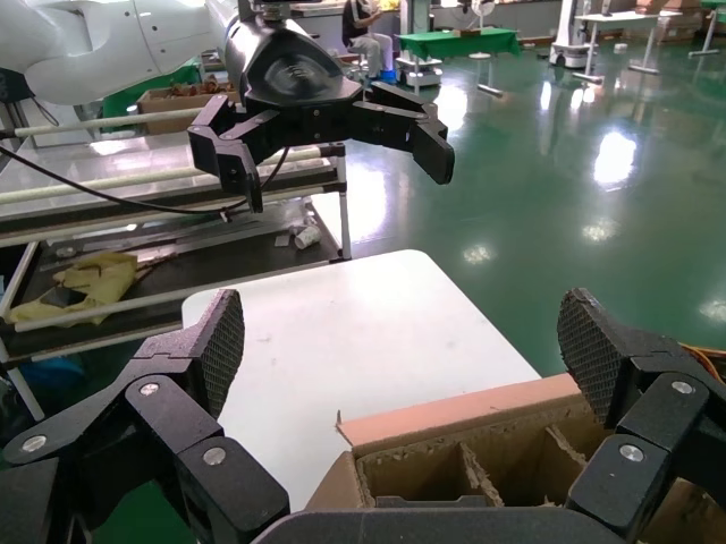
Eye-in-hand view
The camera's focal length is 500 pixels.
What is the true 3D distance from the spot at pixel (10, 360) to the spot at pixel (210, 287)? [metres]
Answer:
about 0.604 metres
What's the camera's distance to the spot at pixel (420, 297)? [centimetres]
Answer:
about 103.9 centimetres
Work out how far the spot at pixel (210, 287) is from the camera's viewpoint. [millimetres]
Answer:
about 1630 millimetres
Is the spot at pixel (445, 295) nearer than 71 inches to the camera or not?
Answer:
yes
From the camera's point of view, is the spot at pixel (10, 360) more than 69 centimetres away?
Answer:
yes
